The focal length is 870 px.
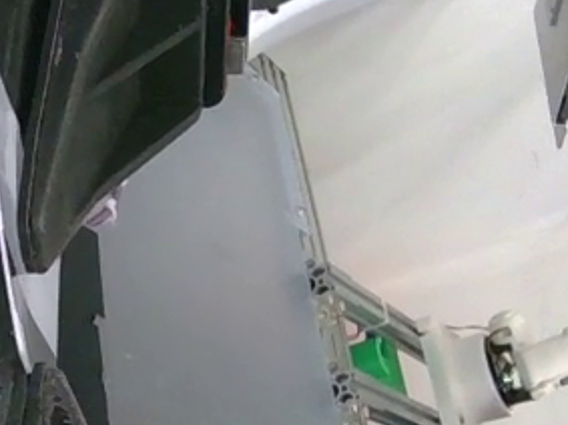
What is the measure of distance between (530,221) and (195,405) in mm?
1865

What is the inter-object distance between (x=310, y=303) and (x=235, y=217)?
0.476ft

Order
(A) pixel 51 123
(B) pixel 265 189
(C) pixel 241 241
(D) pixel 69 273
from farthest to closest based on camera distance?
1. (B) pixel 265 189
2. (C) pixel 241 241
3. (D) pixel 69 273
4. (A) pixel 51 123

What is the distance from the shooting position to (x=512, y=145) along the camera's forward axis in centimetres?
193.8

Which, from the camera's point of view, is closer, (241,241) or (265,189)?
(241,241)

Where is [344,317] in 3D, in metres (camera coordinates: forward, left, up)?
(0.996, -0.062, -0.117)

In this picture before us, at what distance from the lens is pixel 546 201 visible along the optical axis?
2290 millimetres

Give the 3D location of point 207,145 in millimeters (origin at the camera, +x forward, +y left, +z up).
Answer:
(847, 75, 64)

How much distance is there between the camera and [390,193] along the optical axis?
2.048 m

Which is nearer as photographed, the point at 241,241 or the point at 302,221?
the point at 241,241

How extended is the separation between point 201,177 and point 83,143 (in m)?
0.636

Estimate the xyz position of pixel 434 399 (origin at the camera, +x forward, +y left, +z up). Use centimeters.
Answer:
(112.3, -17.8, -23.2)

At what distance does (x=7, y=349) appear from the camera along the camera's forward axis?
480mm

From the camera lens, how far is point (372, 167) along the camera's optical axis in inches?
75.09

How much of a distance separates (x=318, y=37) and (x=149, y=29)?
3.947ft

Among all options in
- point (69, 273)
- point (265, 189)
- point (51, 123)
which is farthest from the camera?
point (265, 189)

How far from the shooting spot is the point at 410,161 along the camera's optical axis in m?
1.917

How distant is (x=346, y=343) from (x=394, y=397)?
85 millimetres

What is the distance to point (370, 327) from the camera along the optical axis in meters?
1.041

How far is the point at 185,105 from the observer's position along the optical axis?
218 mm

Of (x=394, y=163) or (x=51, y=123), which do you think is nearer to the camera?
(x=51, y=123)

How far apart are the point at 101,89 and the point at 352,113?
4.885 feet

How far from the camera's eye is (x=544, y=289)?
8.289 ft
